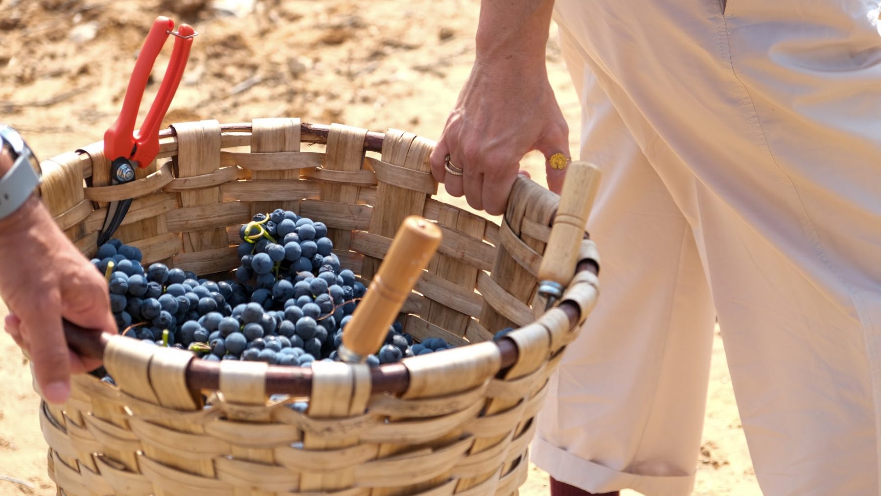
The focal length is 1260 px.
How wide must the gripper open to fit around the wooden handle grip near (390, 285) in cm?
2.5 centimeters
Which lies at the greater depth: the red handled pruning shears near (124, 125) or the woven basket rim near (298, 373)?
the red handled pruning shears
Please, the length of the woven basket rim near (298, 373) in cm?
33.9 centimeters
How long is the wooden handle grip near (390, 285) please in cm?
10.0 centimeters
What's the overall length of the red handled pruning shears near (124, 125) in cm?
22.0 centimeters
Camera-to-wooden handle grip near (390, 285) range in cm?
84.0 centimeters
